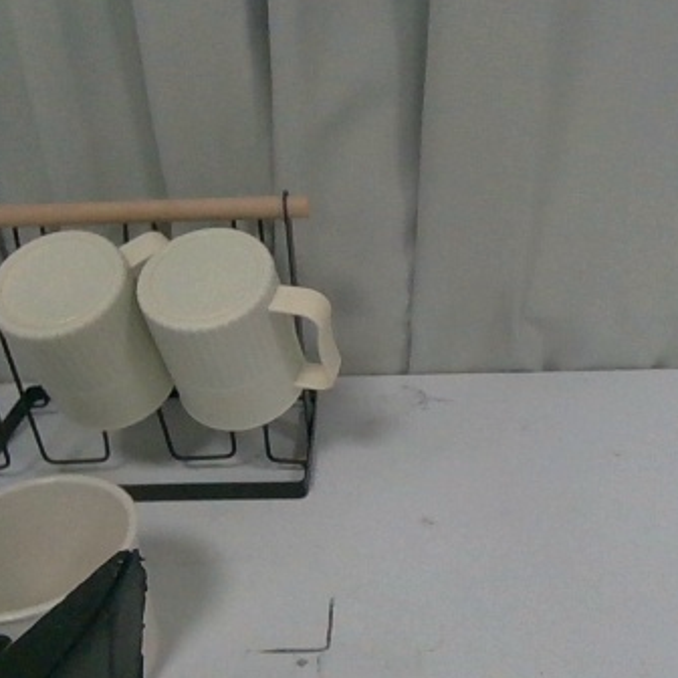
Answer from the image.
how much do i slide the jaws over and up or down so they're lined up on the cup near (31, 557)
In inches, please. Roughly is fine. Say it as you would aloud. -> left: seven inches, down: nine inches
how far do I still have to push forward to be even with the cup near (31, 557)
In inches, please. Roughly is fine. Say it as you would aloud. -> nine inches
